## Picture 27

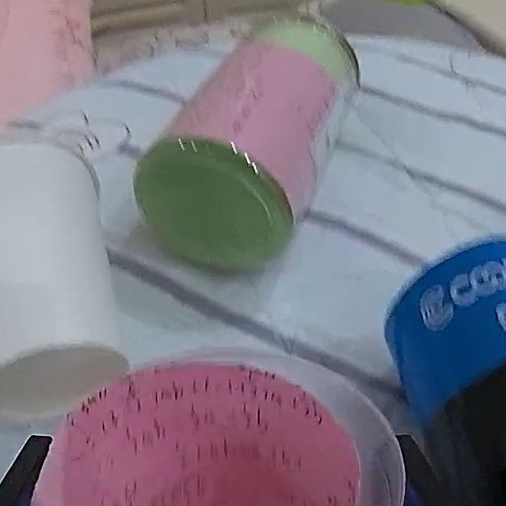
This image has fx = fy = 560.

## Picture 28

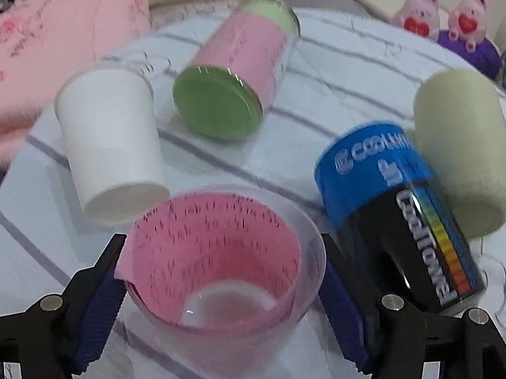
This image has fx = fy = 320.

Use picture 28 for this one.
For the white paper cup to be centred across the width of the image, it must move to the right.
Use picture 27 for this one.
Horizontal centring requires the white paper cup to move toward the right.
